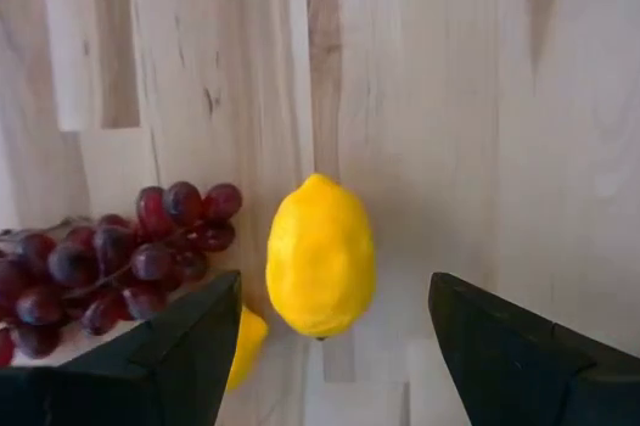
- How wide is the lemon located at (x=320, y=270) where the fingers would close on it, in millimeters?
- 43 millimeters
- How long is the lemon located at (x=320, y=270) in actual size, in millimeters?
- 66 millimeters
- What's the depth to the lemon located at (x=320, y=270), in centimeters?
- 15.1 centimeters
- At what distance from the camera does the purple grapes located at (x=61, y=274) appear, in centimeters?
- 16.7 centimeters
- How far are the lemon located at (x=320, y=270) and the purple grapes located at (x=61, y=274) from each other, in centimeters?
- 11.1 centimeters
